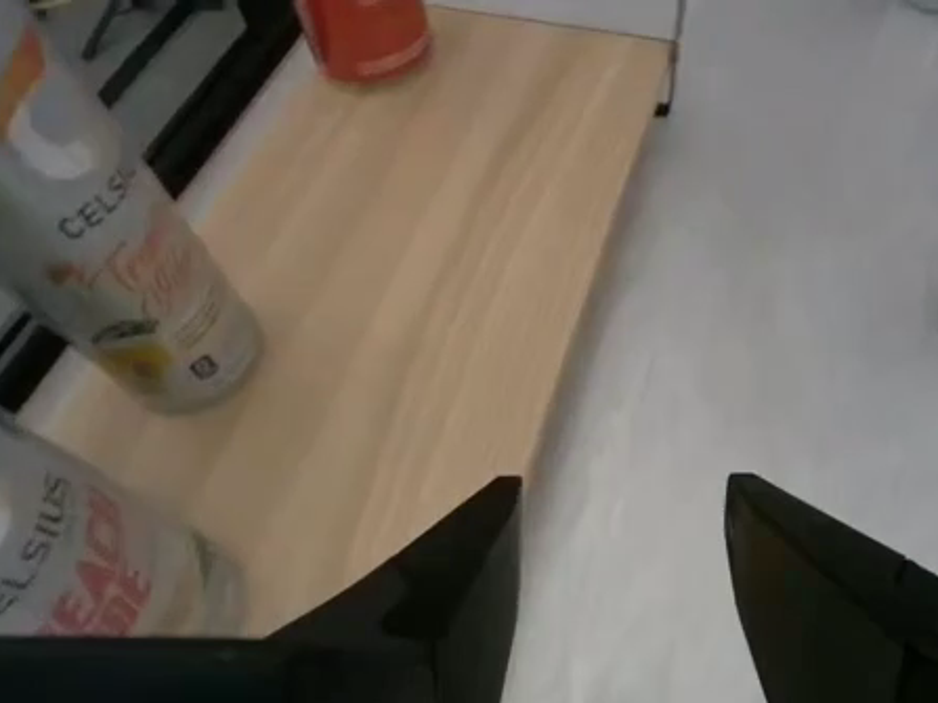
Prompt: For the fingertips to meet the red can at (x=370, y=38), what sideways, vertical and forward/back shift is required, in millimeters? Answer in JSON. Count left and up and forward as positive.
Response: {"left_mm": 103, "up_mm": 102, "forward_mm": 275}

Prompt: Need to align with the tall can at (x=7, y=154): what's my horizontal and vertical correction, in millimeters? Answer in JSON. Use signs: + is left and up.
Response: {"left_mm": 146, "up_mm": 52}

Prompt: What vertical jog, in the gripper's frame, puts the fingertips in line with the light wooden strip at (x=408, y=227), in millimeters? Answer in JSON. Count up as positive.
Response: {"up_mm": 16}

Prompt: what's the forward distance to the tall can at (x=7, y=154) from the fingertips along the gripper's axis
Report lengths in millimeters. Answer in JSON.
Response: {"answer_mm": 79}

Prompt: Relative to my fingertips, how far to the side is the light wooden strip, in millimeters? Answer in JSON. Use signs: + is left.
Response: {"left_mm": 79}

